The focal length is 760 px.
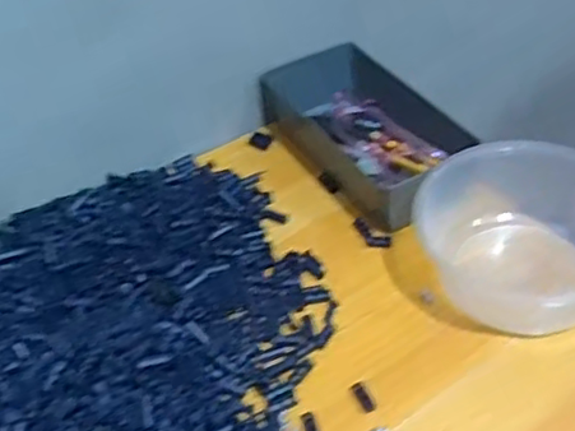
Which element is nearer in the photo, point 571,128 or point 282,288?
point 282,288

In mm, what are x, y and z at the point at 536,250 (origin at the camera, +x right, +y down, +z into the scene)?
(171, 24, 512)

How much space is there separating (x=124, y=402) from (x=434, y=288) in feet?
0.681

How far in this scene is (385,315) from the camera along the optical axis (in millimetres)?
492

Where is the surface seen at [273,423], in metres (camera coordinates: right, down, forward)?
(-0.008, 0.120, 0.440)

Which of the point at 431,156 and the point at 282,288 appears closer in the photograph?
the point at 282,288

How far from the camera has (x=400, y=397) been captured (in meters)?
0.449

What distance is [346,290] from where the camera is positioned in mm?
512

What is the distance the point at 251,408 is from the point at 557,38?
750mm

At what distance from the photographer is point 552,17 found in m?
0.981

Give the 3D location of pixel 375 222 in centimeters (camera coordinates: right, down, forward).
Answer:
(6.4, 0.5, 55.2)

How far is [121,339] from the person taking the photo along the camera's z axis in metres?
0.452

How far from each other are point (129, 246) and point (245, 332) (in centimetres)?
10.6

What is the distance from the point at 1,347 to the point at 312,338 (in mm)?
191

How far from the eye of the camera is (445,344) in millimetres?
474

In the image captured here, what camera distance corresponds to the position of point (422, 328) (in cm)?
48.3

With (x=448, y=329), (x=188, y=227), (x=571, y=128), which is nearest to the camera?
(x=448, y=329)

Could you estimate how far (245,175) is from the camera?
0.608 metres

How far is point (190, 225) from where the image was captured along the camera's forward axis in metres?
0.552

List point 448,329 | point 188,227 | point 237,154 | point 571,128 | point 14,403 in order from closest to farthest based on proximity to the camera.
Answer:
point 14,403 → point 448,329 → point 188,227 → point 237,154 → point 571,128

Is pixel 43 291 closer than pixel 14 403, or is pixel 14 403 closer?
pixel 14 403

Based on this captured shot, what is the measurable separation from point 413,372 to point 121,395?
17.1cm

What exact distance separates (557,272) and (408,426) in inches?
6.16
